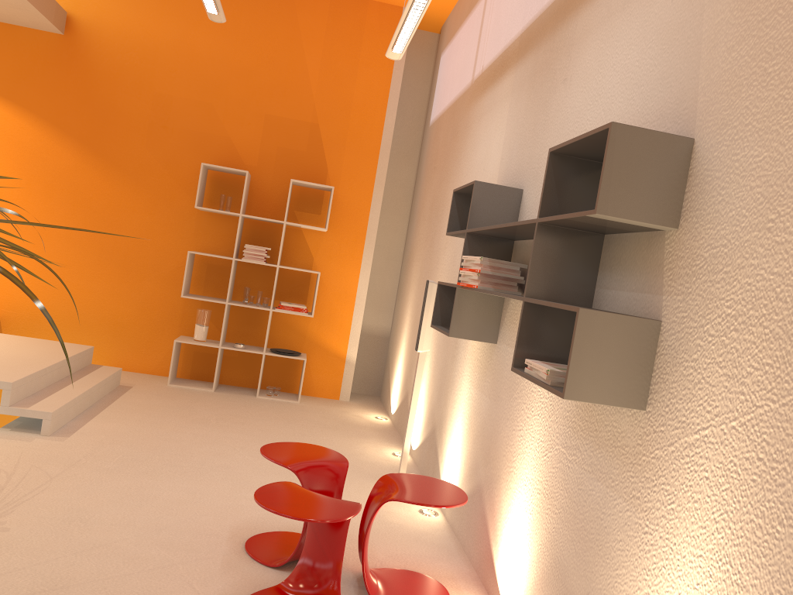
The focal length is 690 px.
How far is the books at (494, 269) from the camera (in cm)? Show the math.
Endpoints: (461, 266), (521, 273)
True size ≈ 28.2 cm
Apparent size = √((521 − 461)² + (273 − 266)²) = 60 px
Distance = focal length × true size ÷ apparent size = 690 × 28.2 ÷ 60 = 324.3 cm
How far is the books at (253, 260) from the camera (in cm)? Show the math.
Endpoints: (241, 259), (265, 261)
True size ≈ 22.7 cm
Apparent size = √((265 − 241)² + (261 − 259)²) = 24 px
Distance = focal length × true size ÷ apparent size = 690 × 22.7 ÷ 24 = 652.6 cm
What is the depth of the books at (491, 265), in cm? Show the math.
Endpoints: (461, 263), (522, 268)
True size ≈ 28.4 cm
Apparent size = √((522 − 461)² + (268 − 263)²) = 61 px
Distance = focal length × true size ÷ apparent size = 690 × 28.4 ÷ 61 = 321.2 cm
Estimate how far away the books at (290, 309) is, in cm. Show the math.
Endpoints: (276, 308), (307, 310)
True size ≈ 28.4 cm
Apparent size = √((307 − 276)² + (310 − 308)²) = 31 px
Distance = focal length × true size ÷ apparent size = 690 × 28.4 ÷ 31 = 632.1 cm
